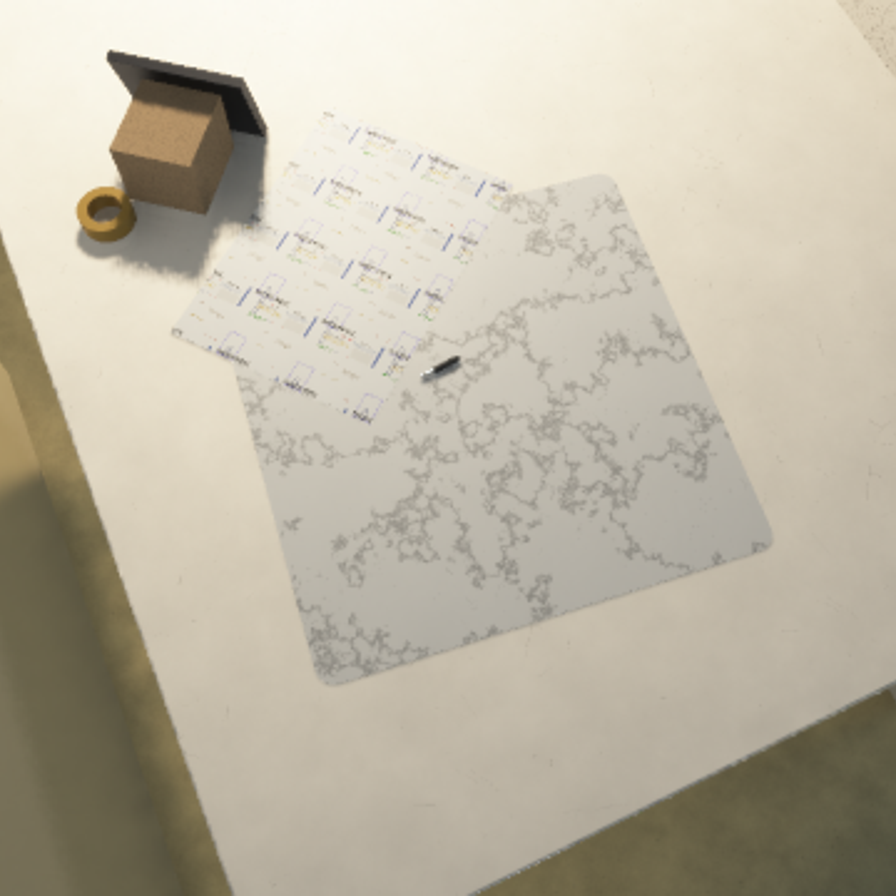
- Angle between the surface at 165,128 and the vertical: 90°
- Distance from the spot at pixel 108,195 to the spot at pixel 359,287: 25.8 cm
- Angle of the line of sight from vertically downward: 24°
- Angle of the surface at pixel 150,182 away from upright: 0°
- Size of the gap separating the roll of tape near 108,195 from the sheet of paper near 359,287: 9.3 cm
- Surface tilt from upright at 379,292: 90°
